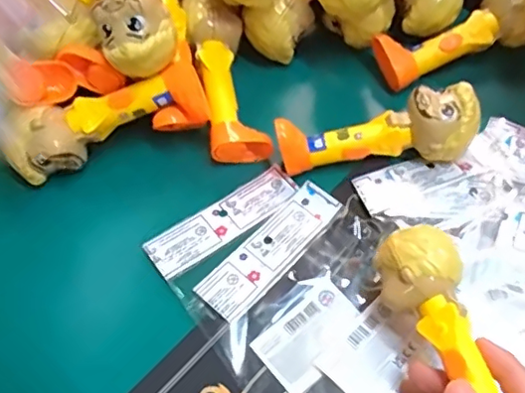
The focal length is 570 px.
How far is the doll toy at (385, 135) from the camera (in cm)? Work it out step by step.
Opposite edges: (276, 139), (480, 119)
Real span ≈ 12.7 cm
Span in pixels = √((480 - 276)² + (139 - 119)²) = 205 px
Distance from the camera = focal length × real span / span in pixels = 570 × 12.7 / 205 = 35.3 cm
